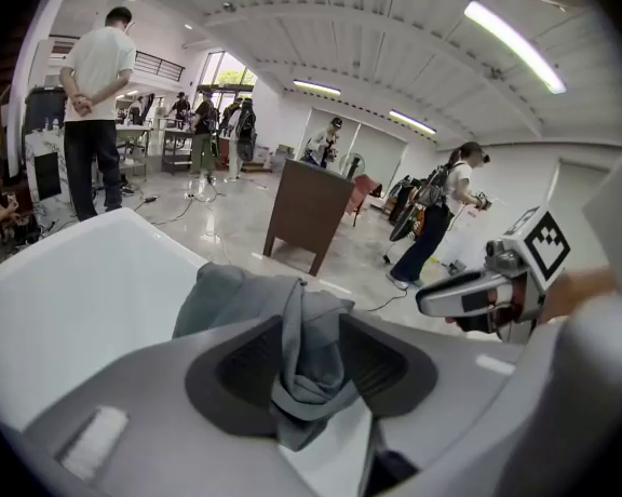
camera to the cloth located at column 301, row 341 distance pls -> 0.20 m
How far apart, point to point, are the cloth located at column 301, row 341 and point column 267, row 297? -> 0.08 m
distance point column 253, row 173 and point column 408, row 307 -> 4.19 m
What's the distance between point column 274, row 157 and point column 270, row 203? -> 3.09 m
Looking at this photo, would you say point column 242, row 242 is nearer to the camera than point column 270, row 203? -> Yes
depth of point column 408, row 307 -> 1.26 m
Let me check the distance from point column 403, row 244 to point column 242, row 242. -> 2.73 m
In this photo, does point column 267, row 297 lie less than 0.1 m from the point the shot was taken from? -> No
